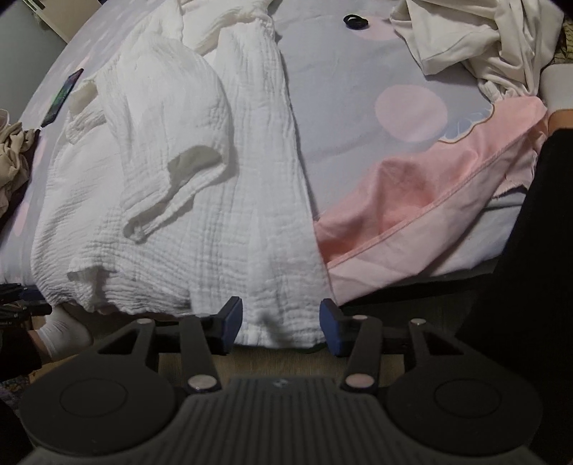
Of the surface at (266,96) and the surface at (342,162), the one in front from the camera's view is the surface at (342,162).
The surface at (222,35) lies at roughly 261 mm from the camera.
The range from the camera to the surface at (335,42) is 216 mm.
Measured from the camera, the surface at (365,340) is 76 mm away.
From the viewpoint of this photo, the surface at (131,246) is 209 mm away.
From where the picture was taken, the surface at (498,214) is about 153 mm away.
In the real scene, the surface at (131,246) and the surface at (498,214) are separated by 300 mm, point to point.
